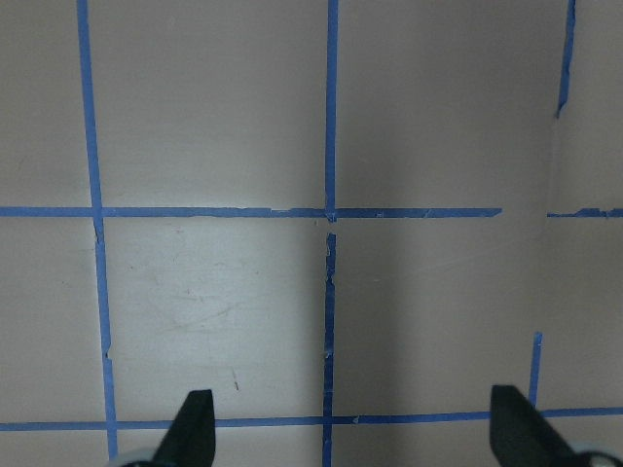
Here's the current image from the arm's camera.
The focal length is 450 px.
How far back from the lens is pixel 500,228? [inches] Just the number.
19.6

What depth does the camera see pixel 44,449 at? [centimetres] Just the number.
50.4

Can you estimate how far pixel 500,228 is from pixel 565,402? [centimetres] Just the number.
23.3

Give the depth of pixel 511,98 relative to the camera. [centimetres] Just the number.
47.5

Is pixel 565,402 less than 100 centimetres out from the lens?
Yep.

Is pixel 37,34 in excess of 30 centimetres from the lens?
Yep.

